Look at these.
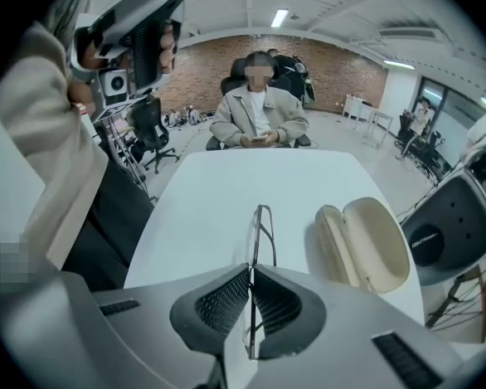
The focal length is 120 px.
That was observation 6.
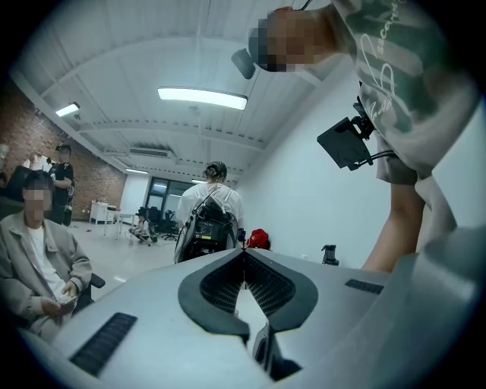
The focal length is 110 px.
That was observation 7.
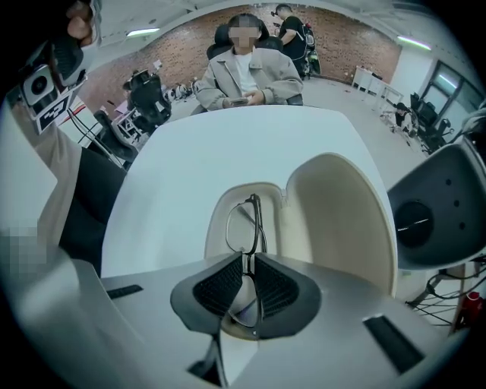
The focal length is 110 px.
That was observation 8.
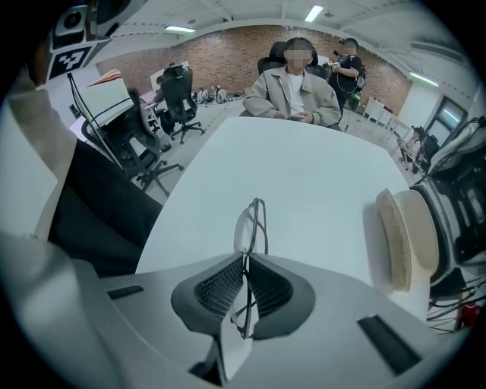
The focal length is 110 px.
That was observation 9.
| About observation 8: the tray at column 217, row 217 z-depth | 15 centimetres |
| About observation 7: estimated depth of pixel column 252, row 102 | 152 centimetres |
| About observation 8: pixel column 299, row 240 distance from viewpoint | 12 centimetres |
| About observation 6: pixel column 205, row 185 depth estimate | 31 centimetres |
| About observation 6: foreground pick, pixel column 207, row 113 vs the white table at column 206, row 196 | The white table at column 206, row 196 |
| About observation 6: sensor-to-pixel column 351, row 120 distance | 287 centimetres |
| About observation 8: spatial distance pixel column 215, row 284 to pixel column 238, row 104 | 64 centimetres |
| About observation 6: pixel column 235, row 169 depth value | 34 centimetres |
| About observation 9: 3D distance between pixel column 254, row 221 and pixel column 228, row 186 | 7 centimetres |
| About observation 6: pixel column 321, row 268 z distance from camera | 16 centimetres |
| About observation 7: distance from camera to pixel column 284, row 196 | 141 centimetres |
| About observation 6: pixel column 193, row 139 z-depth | 242 centimetres |
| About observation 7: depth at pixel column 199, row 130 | 197 centimetres |
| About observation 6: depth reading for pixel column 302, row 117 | 70 centimetres |
